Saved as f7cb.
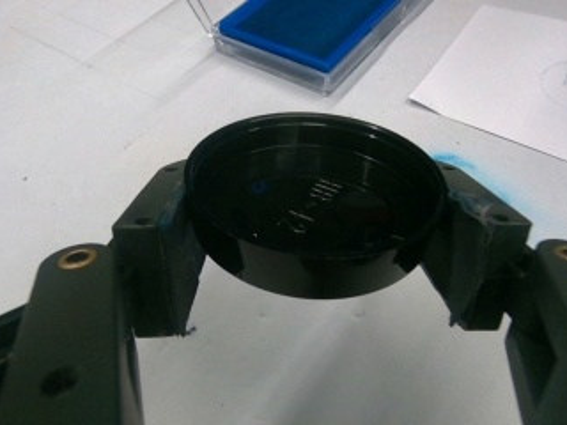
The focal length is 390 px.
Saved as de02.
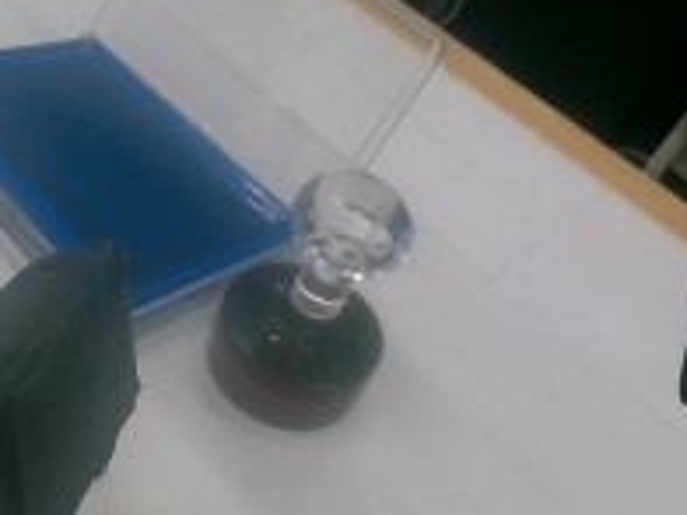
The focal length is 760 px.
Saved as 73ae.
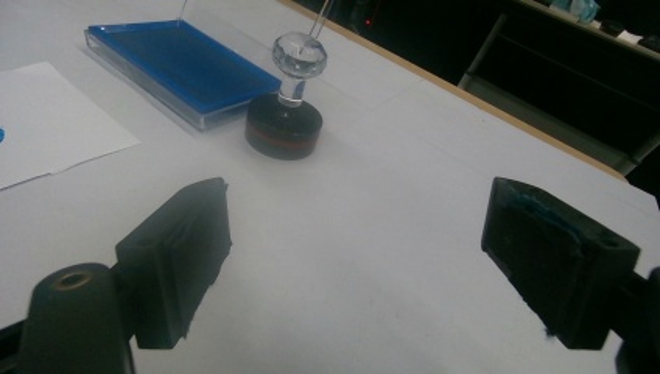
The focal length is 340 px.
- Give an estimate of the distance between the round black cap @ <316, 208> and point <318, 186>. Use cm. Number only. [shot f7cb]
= 0.6
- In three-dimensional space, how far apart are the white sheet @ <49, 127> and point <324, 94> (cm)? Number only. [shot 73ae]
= 21.3
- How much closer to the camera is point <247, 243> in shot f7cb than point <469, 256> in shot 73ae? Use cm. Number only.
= 14.7
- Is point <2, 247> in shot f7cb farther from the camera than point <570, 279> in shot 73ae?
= yes
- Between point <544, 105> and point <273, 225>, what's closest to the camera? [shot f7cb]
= point <273, 225>
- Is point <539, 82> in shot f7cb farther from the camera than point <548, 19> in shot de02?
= no
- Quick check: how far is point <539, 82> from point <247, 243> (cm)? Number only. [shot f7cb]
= 21.1
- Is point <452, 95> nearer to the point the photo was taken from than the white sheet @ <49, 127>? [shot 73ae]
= no
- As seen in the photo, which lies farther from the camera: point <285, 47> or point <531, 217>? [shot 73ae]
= point <285, 47>
